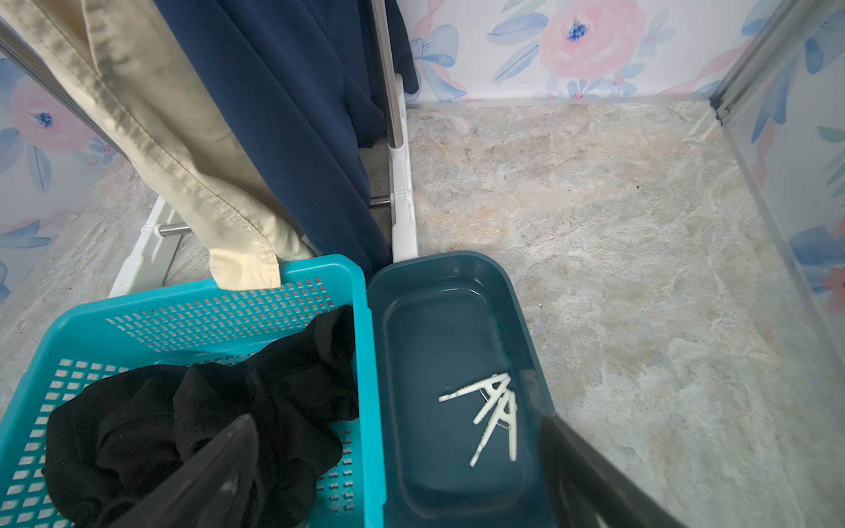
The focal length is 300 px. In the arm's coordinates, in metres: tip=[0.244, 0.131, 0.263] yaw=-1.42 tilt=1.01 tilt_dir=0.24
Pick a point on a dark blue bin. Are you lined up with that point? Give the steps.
Dark blue bin: pixel (450, 328)
Going straight down, the gripper lands at: (440, 449)
Error right in the picture ≈ 0.018 m
Error up in the picture ≈ 0.119 m
Picture right, in the arm's axes = (cos(yaw), sin(yaw)) = (cos(-1.42), sin(-1.42)) = (0.150, -0.989)
Picture up, in the arm's axes = (-sin(yaw), cos(yaw)) = (0.989, 0.150)
Move = error right × picture right + error up × picture up = 0.018 × (0.150, -0.989) + 0.119 × (0.989, 0.150) = (0.120, 0.000) m
Goal = tip + move = (0.244, 0.131) + (0.120, 0.000) = (0.364, 0.131) m
Distance to move = √(0.120² + 0.000²) = 0.120 m
Lined up (within 0.02 m)? 0.120 ≥ 0.02, so no
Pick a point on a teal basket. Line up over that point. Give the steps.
Teal basket: pixel (189, 323)
Going straight down, the gripper lands at: (440, 449)
Error right in the picture ≈ -0.286 m
Error up in the picture ≈ 0.118 m
Picture right, in the arm's axes = (cos(yaw), sin(yaw)) = (cos(-1.42), sin(-1.42)) = (0.150, -0.989)
Picture up, in the arm's axes = (-sin(yaw), cos(yaw)) = (0.989, 0.150)
Move = error right × picture right + error up × picture up = -0.286 × (0.150, -0.989) + 0.118 × (0.989, 0.150) = (0.074, 0.301) m
Goal = tip + move = (0.244, 0.131) + (0.074, 0.301) = (0.318, 0.432) m
Distance to move = √(0.074² + 0.301²) = 0.310 m
Lined up to begin with (within 0.02 m)? 0.310 ≥ 0.02, so no
